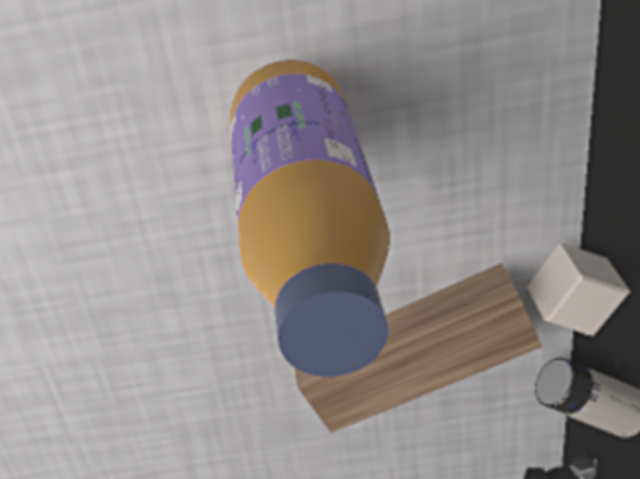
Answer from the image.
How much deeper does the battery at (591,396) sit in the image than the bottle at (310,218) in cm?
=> 17.9 cm
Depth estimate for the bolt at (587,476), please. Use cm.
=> 46.9 cm
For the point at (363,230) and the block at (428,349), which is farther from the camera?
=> The block at (428,349)
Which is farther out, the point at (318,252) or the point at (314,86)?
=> The point at (314,86)
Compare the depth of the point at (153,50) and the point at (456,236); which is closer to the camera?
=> The point at (153,50)
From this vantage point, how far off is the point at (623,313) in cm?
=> 42.2 cm
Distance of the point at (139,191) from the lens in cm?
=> 35.0 cm
